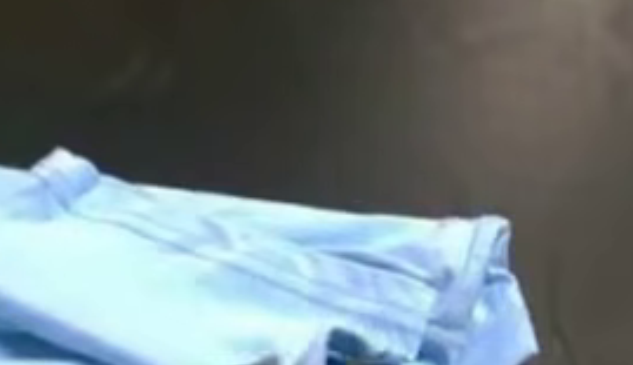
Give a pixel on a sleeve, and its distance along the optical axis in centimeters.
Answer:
(227, 279), 26.3 centimeters

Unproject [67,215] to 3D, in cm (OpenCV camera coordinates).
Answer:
(-9.4, 1.2, 28.6)

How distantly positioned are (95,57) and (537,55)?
0.244m

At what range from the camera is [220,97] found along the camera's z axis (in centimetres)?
38.2

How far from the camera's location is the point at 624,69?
0.444 metres

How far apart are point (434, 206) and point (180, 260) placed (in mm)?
121

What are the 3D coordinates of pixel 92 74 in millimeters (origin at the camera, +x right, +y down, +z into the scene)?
(-114, -55, 388)

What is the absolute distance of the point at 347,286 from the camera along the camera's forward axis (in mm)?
265

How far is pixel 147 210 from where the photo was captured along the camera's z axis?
0.291 meters

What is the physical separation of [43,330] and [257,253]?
0.249ft

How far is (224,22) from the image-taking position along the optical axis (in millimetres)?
439

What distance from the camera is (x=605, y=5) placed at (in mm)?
500

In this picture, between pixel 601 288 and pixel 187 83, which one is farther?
pixel 187 83

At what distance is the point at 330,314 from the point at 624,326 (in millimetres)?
116

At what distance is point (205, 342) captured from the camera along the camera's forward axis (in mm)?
253

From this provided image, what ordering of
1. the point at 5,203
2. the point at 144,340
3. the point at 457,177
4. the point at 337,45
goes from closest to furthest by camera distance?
1. the point at 144,340
2. the point at 5,203
3. the point at 457,177
4. the point at 337,45

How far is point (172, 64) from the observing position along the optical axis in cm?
40.0

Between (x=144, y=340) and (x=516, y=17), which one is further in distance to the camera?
(x=516, y=17)
